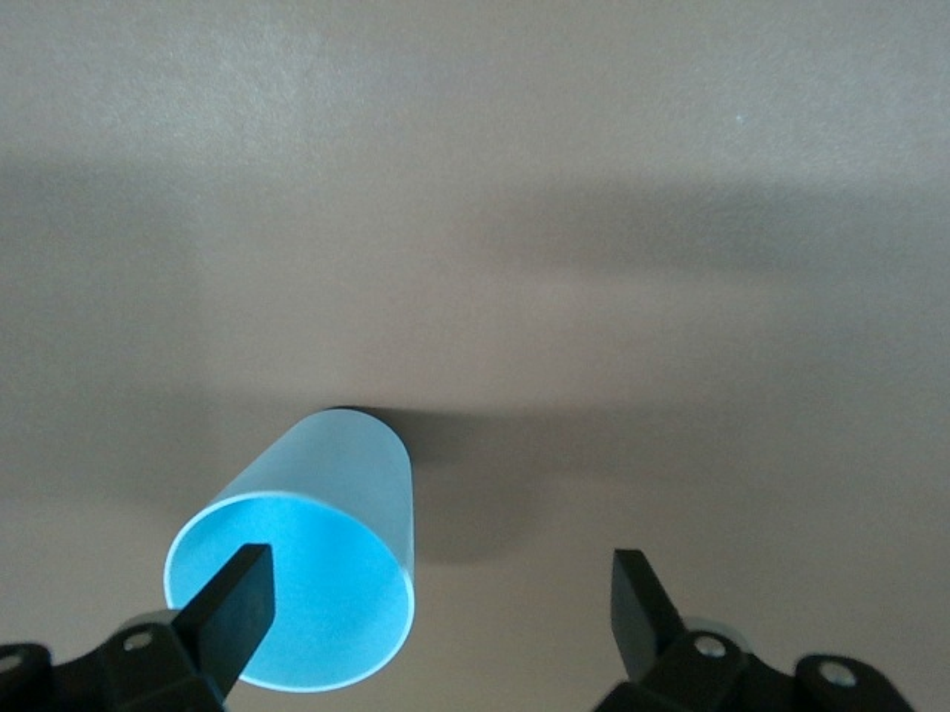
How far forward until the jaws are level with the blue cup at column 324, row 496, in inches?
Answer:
0.3
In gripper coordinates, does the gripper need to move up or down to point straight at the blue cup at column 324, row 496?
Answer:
up
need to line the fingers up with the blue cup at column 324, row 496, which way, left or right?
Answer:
left
